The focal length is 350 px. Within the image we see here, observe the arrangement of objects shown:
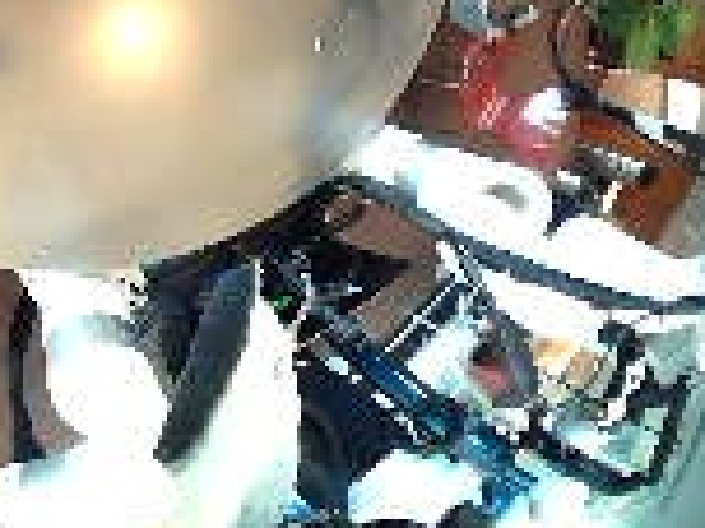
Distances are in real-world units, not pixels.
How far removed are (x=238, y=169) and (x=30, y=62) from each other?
0.229 m

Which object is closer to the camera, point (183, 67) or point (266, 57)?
point (183, 67)

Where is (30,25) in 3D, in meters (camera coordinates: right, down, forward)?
(-0.228, -0.143, 0.139)

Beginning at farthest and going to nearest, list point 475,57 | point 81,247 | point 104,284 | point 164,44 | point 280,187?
point 475,57
point 280,187
point 104,284
point 81,247
point 164,44

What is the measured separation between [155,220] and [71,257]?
0.297 feet

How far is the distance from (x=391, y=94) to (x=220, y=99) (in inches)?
10.67

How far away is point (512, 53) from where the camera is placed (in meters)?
2.385

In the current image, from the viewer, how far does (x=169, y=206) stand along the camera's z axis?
1.050 ft

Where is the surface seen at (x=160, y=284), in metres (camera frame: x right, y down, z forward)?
(-0.258, 0.046, 0.461)

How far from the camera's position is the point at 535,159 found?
143.3cm

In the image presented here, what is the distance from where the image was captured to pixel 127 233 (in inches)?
12.05

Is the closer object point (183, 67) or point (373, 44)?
point (183, 67)

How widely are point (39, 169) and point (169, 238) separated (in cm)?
15.2

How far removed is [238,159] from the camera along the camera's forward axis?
1.133ft

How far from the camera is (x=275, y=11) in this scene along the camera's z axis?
0.269 meters

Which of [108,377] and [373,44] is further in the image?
[373,44]

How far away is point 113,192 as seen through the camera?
0.886 feet

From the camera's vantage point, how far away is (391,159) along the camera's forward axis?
49.0cm

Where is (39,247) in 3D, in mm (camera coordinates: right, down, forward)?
(-273, 15, 250)

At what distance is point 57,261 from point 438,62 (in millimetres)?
2013

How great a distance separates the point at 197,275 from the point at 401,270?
0.293m

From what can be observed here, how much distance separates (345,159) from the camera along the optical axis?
0.465m

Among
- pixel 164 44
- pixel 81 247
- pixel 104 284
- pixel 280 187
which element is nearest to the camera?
pixel 164 44
